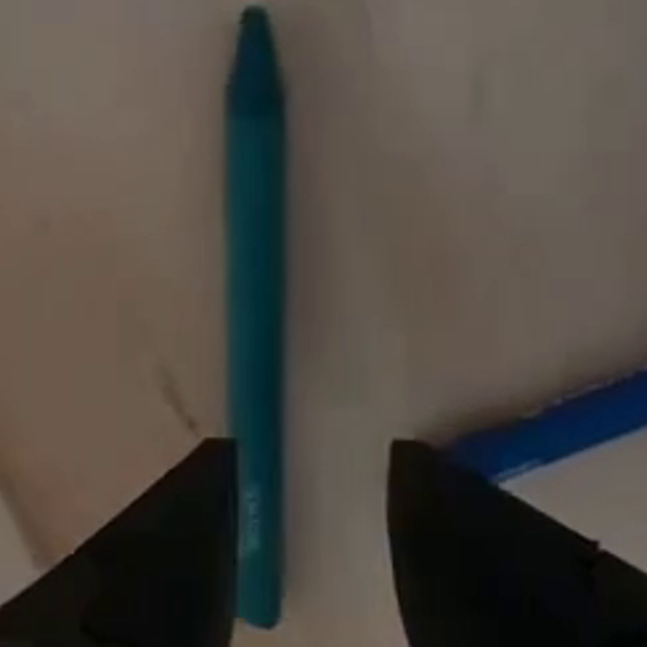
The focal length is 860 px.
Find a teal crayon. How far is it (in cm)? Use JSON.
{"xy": [253, 83], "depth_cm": 10.8}
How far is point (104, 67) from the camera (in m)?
0.111
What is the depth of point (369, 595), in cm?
13.6
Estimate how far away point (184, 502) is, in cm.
8.5
